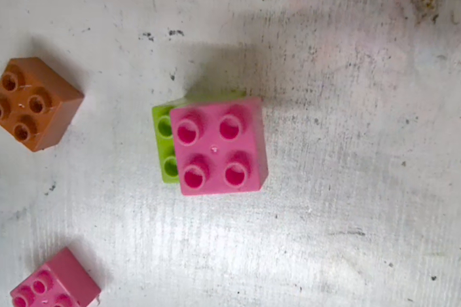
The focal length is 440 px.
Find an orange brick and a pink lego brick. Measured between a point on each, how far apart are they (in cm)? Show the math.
Orange brick: at (35, 102), depth ≈ 21.2 cm
Pink lego brick: at (218, 132), depth ≈ 16.2 cm
Difference in the image plane ≈ 9.6 cm
Depth difference = 21.2 − 16.2 = 5.0 cm
Straight-line distance = √(difference in the image plane² + depth difference²) = √(9.6² + 5.0²) = 10.8 cm
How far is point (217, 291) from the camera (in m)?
0.24
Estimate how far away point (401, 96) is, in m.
0.21
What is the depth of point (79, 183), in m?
0.24
